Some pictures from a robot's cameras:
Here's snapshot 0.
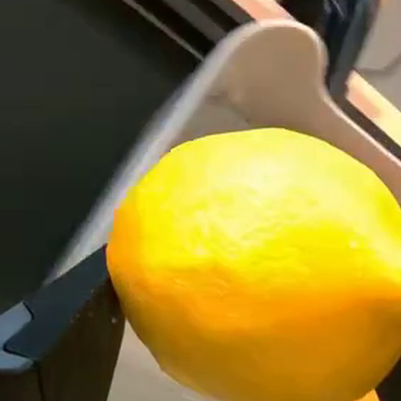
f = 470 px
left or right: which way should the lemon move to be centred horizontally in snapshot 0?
left

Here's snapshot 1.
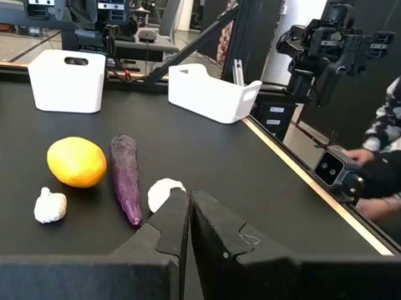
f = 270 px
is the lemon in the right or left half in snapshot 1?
left

